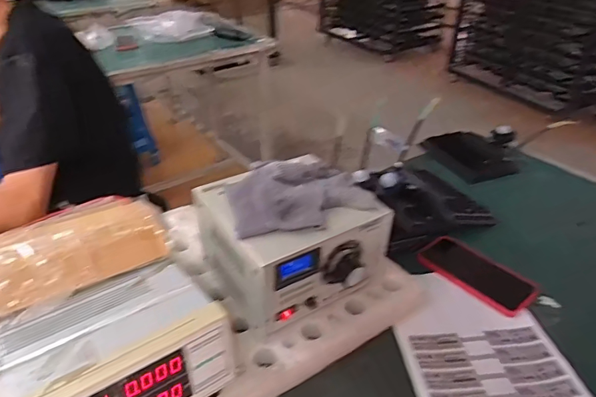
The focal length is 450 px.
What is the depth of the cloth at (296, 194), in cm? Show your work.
Opposite edges: (235, 229), (385, 206)
True span ≈ 18.2 cm
Span in pixels = √((385 - 235)² + (229 - 206)²) = 152 px
Distance from the camera = focal length · true span / span in pixels = 450 · 18.2 / 152 = 53.9 cm
